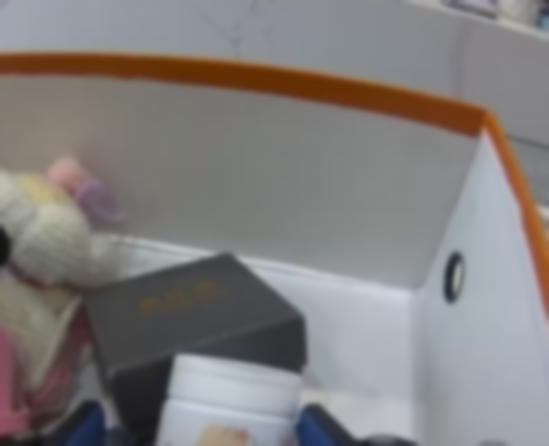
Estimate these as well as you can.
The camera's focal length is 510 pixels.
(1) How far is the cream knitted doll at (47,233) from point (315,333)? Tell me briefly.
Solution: About 0.135 m apart.
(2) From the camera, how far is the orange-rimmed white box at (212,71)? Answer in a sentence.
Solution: Its depth is about 0.214 m.
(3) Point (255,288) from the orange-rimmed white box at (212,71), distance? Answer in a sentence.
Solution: They're about 0.093 m apart.
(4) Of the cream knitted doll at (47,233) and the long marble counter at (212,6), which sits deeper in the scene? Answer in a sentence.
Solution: The long marble counter is the more distant one.
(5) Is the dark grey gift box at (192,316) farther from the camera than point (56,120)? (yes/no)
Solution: no
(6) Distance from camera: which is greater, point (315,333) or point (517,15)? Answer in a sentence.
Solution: Point (517,15) lies farther out.
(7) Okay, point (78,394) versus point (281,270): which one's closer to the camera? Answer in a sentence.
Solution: Point (78,394) is closer.
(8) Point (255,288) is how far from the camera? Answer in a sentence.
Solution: It's 0.209 m away.
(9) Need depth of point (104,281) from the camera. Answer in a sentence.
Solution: I'd estimate 0.226 m.
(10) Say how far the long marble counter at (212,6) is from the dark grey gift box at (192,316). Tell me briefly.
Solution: Straight line: 1.162 m.
